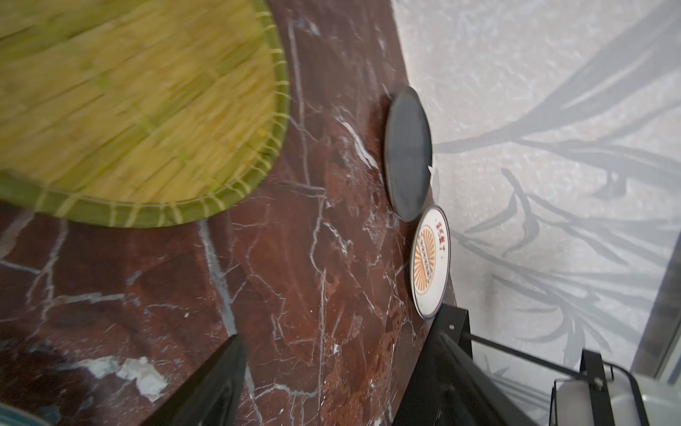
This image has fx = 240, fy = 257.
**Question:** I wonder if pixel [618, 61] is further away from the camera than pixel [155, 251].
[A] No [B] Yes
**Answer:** [B]

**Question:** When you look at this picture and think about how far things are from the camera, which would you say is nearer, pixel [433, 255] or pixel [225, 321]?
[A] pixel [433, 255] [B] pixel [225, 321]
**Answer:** [B]

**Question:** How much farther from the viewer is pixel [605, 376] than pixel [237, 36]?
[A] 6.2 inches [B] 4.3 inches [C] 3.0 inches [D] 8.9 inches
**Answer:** [A]

